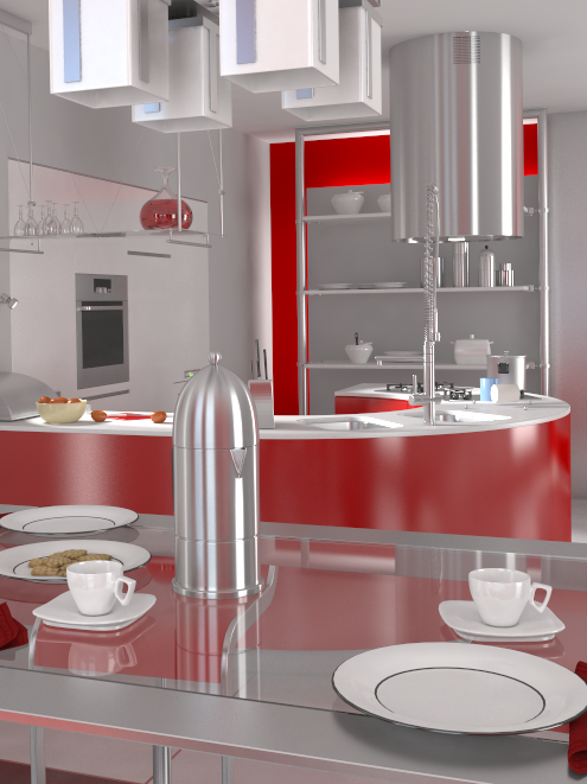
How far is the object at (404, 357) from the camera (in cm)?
735.2
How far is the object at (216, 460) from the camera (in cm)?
128.2
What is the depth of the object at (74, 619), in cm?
115.9
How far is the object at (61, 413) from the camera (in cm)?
423.5
